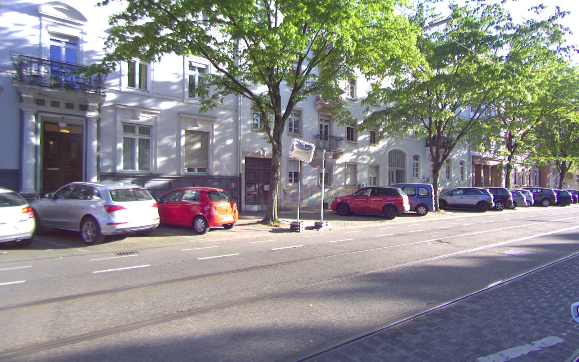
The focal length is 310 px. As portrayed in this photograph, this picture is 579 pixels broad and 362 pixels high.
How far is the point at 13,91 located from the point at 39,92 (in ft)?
3.44

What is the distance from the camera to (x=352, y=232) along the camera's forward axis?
10844mm

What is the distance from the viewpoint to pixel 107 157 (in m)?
13.6

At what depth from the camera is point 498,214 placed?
60.0 ft

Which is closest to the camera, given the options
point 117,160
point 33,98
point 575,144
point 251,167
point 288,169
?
point 33,98

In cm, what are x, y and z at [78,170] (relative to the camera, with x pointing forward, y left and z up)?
(1467, 1012, 47)

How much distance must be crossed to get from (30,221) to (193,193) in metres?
4.50

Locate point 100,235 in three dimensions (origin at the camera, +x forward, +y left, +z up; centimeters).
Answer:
(826, 511, -140)

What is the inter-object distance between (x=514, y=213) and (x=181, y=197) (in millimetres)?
19601

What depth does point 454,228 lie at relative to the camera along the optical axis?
1168cm

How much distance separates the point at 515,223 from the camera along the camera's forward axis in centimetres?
1304

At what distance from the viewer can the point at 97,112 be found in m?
13.2

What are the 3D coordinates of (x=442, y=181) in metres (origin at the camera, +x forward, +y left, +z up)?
(29.34, -14.69, -0.09)

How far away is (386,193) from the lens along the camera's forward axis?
15.8 meters

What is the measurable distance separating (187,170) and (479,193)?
19.3 meters

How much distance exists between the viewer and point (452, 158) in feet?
100

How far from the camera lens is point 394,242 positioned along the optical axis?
342 inches

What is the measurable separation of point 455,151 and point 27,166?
3292cm

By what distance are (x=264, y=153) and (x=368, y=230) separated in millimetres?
8445

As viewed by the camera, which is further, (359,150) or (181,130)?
(359,150)

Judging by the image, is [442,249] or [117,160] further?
[117,160]

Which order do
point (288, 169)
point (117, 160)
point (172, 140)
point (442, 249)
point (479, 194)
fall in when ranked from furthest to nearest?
point (479, 194)
point (288, 169)
point (172, 140)
point (117, 160)
point (442, 249)

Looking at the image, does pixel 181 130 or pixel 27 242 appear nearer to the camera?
pixel 27 242
